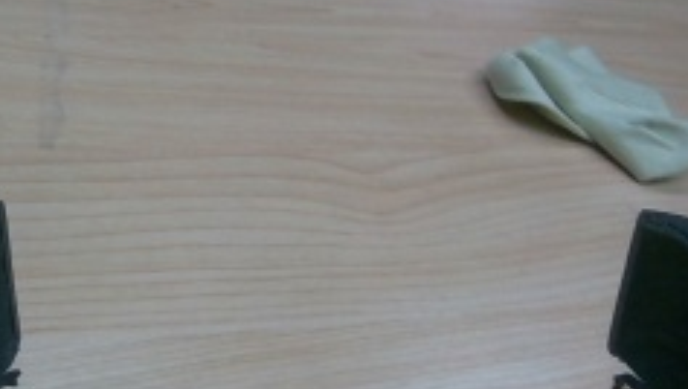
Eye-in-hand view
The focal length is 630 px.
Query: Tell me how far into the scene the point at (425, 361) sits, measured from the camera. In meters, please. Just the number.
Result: 0.181
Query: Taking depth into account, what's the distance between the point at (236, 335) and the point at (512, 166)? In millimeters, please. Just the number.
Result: 153
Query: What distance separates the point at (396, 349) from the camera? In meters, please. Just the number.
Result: 0.182
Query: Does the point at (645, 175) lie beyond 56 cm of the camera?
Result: no
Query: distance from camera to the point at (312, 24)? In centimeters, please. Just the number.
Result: 35.6
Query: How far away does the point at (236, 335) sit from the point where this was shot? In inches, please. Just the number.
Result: 6.8
